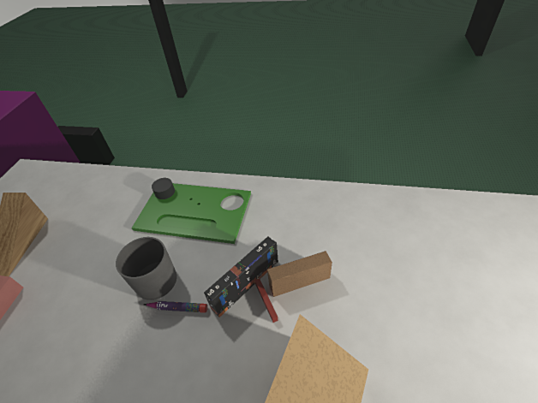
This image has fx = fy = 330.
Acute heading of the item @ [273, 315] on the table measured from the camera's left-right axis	66°
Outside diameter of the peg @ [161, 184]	1.7 in
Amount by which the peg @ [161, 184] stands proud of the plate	0.9 in
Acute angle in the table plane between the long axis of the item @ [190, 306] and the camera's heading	81°
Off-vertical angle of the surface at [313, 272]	1°
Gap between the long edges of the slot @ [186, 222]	1.2 in
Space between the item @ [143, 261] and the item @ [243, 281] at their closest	3.1 in
